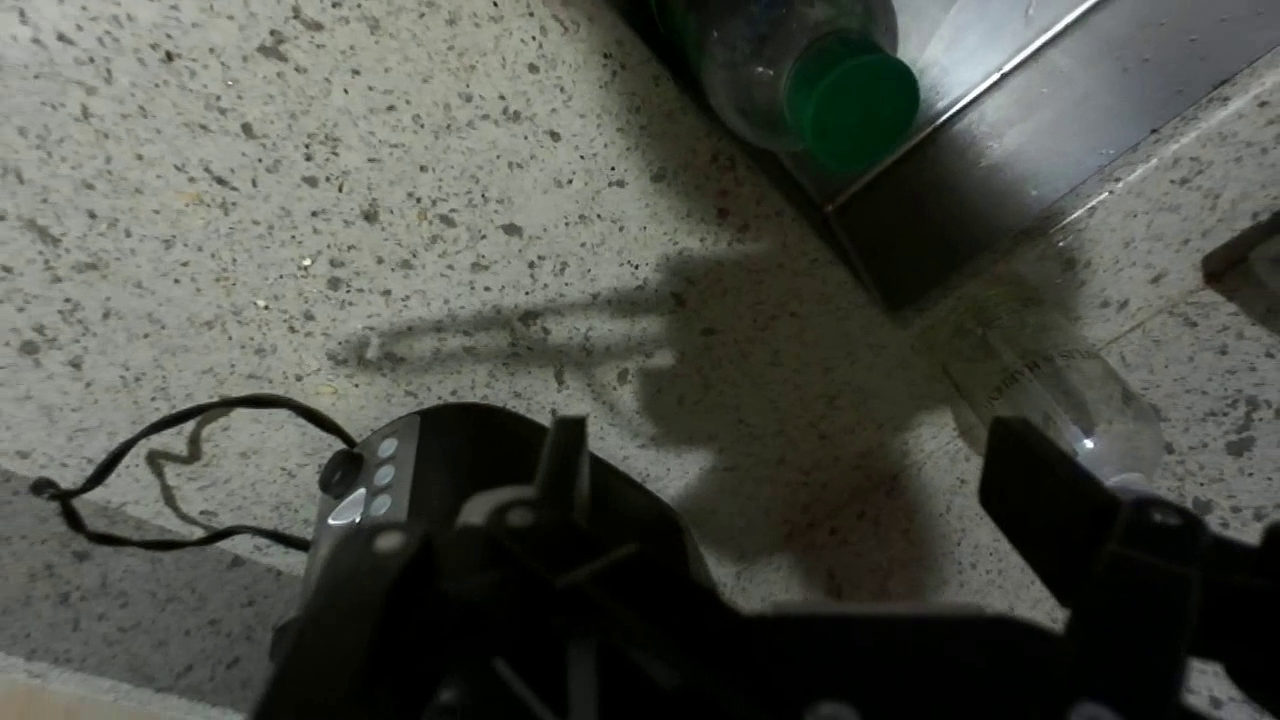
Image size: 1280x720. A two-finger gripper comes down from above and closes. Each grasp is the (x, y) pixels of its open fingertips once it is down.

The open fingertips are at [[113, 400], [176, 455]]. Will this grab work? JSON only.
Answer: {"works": true}

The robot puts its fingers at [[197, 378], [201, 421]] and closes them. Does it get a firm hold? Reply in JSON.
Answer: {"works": true}

